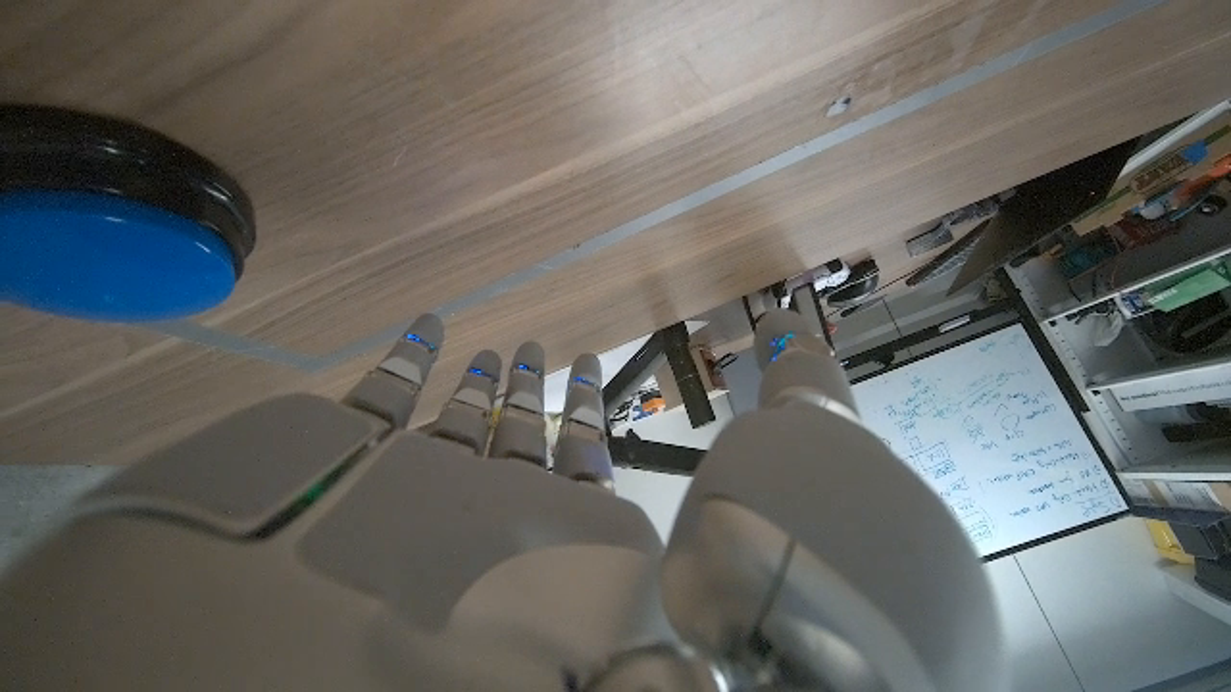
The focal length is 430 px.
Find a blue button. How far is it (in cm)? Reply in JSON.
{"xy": [106, 243], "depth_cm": 14.9}
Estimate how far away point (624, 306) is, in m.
0.445
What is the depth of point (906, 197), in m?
0.431
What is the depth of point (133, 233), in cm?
15.0
